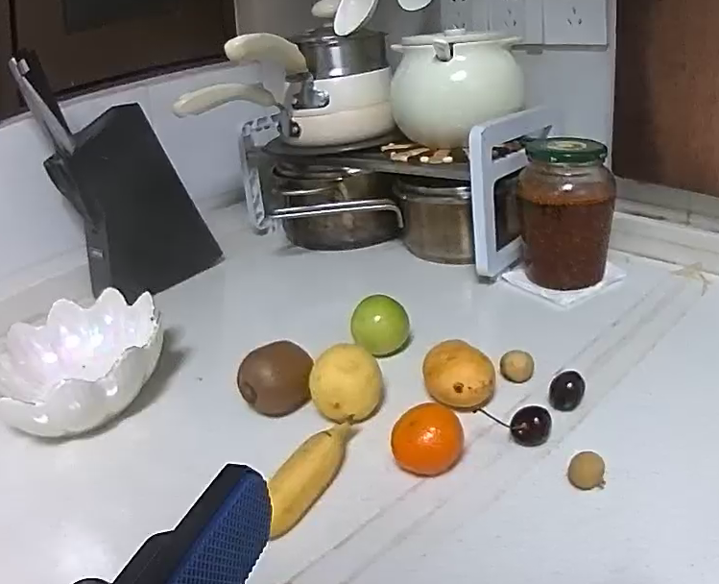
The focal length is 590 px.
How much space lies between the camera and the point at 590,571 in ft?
0.911

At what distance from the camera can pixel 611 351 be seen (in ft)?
1.546

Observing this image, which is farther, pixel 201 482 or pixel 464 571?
pixel 201 482

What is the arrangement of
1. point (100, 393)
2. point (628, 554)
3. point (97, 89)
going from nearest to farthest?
point (628, 554) → point (100, 393) → point (97, 89)

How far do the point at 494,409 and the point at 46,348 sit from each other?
0.447m

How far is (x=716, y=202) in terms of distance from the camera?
555 mm

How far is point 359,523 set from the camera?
0.346m

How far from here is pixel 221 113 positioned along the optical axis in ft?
2.747

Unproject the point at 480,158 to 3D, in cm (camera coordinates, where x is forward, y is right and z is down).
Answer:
(55.2, 11.4, -12.9)

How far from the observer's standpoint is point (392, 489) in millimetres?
370

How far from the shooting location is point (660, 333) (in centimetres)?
48.2

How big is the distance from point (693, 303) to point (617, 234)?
0.530 feet

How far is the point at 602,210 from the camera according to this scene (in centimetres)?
53.8

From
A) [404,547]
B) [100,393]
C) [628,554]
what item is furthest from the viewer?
[100,393]

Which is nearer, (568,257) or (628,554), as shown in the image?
(628,554)

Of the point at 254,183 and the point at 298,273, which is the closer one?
the point at 298,273

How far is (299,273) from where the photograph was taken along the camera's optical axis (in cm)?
72.9

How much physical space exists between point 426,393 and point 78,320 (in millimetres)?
372

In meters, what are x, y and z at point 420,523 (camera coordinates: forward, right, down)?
(0.337, 0.032, 0.139)

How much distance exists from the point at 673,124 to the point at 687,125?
0.017 metres

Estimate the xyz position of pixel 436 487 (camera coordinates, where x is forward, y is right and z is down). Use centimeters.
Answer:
(36.4, 4.6, 12.5)

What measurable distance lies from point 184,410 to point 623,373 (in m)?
0.369

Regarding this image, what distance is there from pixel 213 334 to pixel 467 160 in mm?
321
